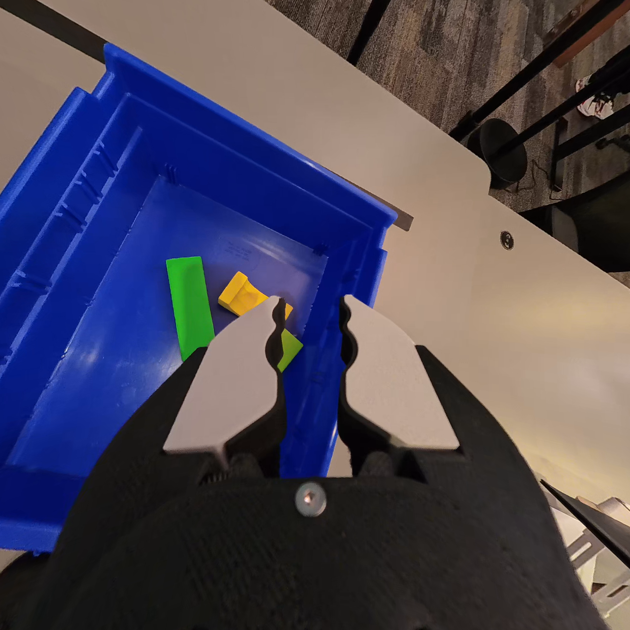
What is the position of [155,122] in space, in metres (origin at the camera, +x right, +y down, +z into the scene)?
(-0.115, -0.139, 0.190)

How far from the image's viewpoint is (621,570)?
0.474 m

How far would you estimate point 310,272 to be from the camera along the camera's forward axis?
0.291 meters

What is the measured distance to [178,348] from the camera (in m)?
0.239

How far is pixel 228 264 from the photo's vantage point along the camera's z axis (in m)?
0.262

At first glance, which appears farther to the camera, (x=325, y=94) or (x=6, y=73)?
(x=325, y=94)

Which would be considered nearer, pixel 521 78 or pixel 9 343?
pixel 9 343

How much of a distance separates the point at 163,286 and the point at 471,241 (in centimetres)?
40.5

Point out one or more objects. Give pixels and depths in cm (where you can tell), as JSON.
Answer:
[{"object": "lime block", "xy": [289, 347]}, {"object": "flat green bar", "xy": [189, 306], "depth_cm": 23.0}, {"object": "beige table", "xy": [477, 324], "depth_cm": 41.9}, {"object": "yellow arch block", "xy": [243, 295], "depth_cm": 24.7}]

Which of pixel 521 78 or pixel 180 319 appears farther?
pixel 521 78

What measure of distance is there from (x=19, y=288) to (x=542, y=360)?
0.656 m

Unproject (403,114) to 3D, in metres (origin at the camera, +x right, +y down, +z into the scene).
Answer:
(0.123, -0.279, 0.368)

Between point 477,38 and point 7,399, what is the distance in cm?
255.2

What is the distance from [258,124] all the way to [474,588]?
364 mm

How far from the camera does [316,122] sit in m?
0.317

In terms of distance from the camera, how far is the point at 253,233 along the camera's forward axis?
273 millimetres

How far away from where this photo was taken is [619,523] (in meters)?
0.308

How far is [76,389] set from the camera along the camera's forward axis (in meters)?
0.210
